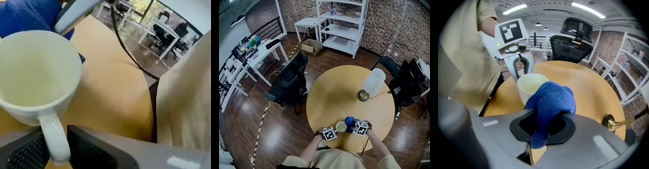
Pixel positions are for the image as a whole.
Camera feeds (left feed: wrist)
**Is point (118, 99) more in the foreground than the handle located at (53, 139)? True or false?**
false

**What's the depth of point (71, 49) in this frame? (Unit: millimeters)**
It's about 114 millimeters away.

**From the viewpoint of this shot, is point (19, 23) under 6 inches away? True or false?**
true

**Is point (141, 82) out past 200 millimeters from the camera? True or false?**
true

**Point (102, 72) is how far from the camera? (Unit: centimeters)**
I'd estimate 28.2 centimeters.

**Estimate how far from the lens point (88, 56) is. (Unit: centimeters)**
Roughly 29.6 centimeters.

